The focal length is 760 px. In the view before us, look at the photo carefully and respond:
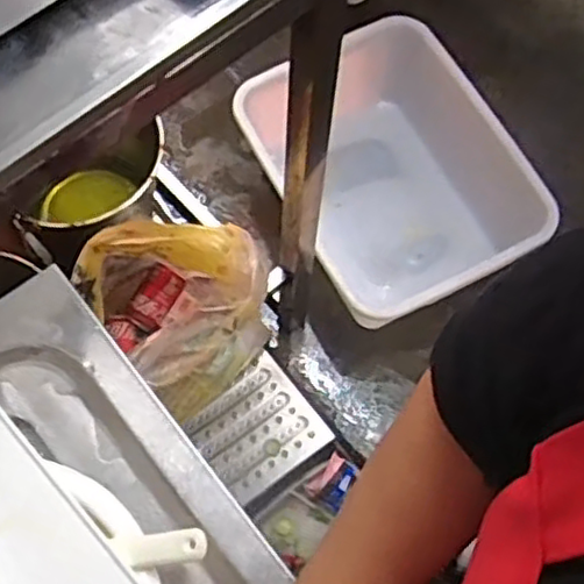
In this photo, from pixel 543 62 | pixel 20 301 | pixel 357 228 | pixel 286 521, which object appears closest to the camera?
pixel 20 301

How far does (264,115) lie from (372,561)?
1.108 metres

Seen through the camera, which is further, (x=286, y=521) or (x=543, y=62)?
(x=543, y=62)

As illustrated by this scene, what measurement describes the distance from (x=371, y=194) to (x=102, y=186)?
540 mm

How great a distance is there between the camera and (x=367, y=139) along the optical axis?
156.5cm

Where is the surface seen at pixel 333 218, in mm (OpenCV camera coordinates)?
(78, -139, 1531)

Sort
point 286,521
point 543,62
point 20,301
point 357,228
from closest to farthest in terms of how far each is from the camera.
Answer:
point 20,301, point 286,521, point 357,228, point 543,62

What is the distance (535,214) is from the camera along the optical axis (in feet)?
4.546

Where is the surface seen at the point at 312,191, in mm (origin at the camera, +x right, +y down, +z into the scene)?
(25, -130, 1045)

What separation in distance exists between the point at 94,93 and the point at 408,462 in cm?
37.7

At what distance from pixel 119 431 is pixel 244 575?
0.474 ft

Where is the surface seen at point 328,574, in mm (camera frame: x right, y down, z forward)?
(22, 171, 445)

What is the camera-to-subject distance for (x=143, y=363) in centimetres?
103.8

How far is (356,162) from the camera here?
1.560 meters

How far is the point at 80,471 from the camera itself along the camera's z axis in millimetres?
553

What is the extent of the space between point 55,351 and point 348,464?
0.867 meters

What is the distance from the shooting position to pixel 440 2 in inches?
71.05

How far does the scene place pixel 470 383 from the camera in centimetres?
36.6

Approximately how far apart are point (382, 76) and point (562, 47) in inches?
18.71

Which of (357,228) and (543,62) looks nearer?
(357,228)

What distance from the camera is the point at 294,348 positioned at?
1422 mm

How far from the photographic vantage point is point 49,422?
57.1cm
